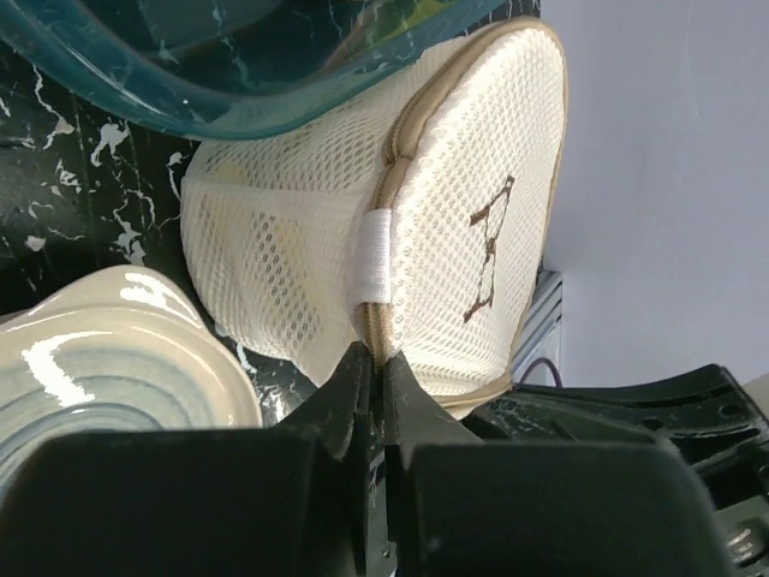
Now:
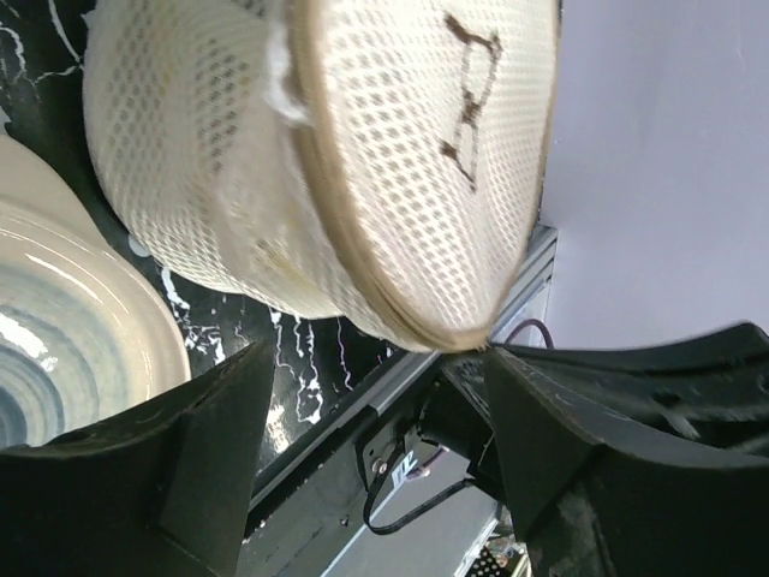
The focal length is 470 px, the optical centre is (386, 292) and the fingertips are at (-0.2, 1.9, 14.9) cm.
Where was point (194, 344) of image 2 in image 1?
[260, 400]
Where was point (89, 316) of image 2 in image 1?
[192, 385]
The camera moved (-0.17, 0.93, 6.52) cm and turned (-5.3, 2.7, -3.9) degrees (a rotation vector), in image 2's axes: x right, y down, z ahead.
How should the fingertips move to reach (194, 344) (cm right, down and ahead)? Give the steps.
Same point in image 1: (260, 400)
Lens distortion: small
With the camera's turn undone = (260, 400) rotated by (5.3, -2.7, 3.9) degrees = (233, 347)
Disparity in x = 233 - 194 = 39 px
Pixels from centre = 233 - 386 = -153 px
Depth = (focal length · move right - pixels from centre · move ahead) / disparity = (470 · (-0.17) - (-153) · 6.52) / 39 = (-79.9 - (-997.56)) / 39 = 917.66 / 39 = 23.5 cm
Right of the camera = (x - centre x) · depth / focal length = (194 - 386) · 23.5 / 470 = -9.6 cm
Down from the camera = (y - centre y) · depth / focal length = (344 - 292) · 23.5 / 470 = 2.6 cm
From the fingertips = (right, down, depth) - fingertips = (-9.6, 2.6, 23.5) - (-0.2, 1.9, 14.9) = (-9.4, 0.7, 8.6) cm
Between the fingers? no
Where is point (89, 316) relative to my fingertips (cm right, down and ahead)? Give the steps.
Same point in image 1: (192, 385)
Lens distortion: small
With the camera's turn undone = (192, 385) rotated by (5.3, -2.7, 3.9) degrees = (164, 328)
Disparity in x = 164 - 89 = 75 px
Pixels from centre = 164 - 386 = -222 px
Depth = (focal length · move right - pixels from centre · move ahead) / disparity = (470 · (-0.17) - (-222) · 6.52) / 75 = (-79.9 - (-1447.44)) / 75 = 1367.54 / 75 = 18.2 cm
Right of the camera = (x - centre x) · depth / focal length = (89 - 386) · 18.2 / 470 = -11.5 cm
Down from the camera = (y - centre y) · depth / focal length = (316 - 292) · 18.2 / 470 = 0.9 cm
From the fingertips = (right, down, depth) - fingertips = (-11.5, 0.9, 18.2) - (-0.2, 1.9, 14.9) = (-11.3, -1.0, 3.3) cm
Between the fingers? no
